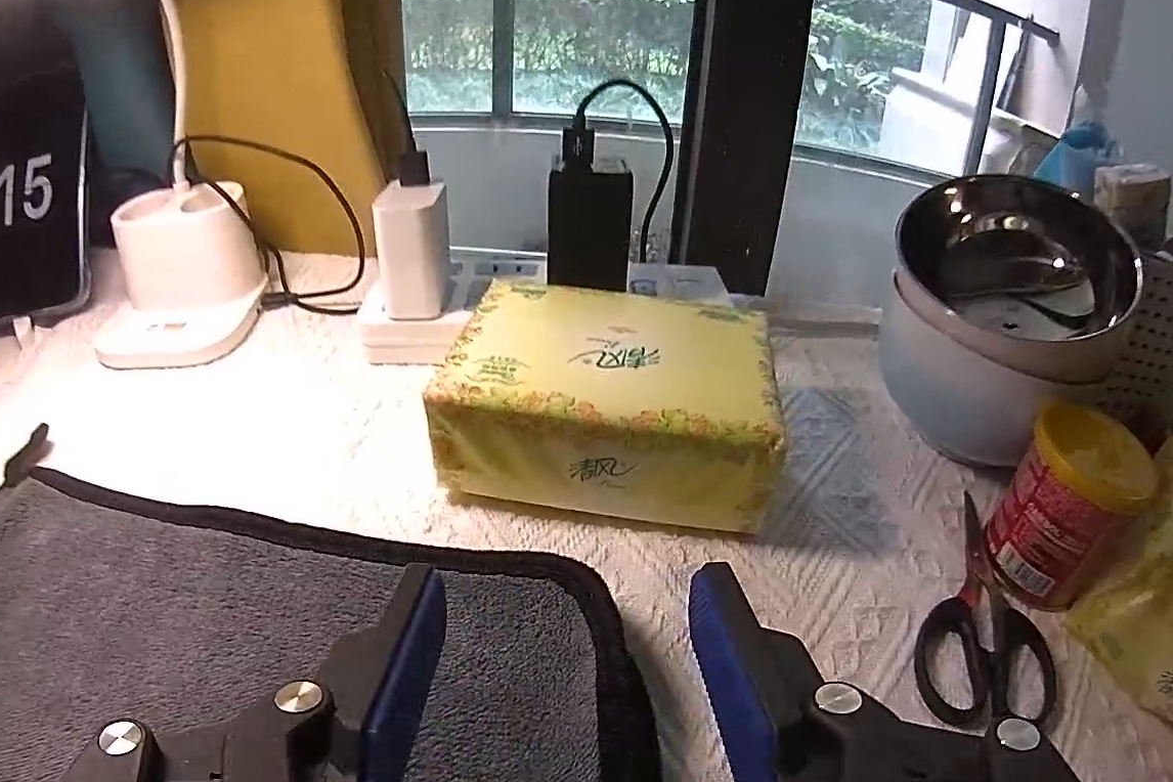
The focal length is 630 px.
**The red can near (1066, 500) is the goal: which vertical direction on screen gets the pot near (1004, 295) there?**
Down

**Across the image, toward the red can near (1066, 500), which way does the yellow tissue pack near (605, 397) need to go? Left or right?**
Right

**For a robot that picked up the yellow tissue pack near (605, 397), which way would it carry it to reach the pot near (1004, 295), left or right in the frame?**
Right

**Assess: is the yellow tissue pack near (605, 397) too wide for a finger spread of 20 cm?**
No

